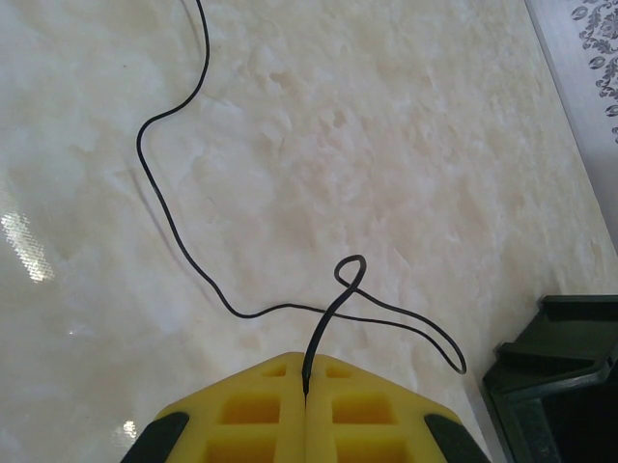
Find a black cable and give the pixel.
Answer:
[237, 313]

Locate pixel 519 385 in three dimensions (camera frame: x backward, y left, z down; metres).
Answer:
(-0.262, -0.151, 0.105)

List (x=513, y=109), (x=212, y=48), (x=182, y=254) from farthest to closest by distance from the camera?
(x=513, y=109) > (x=212, y=48) > (x=182, y=254)

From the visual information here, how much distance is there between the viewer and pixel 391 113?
0.952 feet

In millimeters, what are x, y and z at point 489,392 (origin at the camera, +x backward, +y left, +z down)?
(-281, -139, 118)

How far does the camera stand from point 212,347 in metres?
0.188

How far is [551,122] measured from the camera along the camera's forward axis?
447 millimetres

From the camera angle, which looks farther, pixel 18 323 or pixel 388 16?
pixel 388 16

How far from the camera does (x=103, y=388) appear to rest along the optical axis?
16.0 centimetres

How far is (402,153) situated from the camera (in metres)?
0.289

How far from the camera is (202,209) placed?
0.643 ft

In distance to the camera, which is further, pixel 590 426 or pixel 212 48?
pixel 590 426

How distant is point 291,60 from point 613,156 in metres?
0.450

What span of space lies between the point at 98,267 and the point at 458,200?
274mm

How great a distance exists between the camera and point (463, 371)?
0.290 meters

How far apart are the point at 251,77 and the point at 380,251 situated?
0.139 meters

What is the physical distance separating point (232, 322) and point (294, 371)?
12.1 centimetres

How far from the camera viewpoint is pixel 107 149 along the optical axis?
175 mm
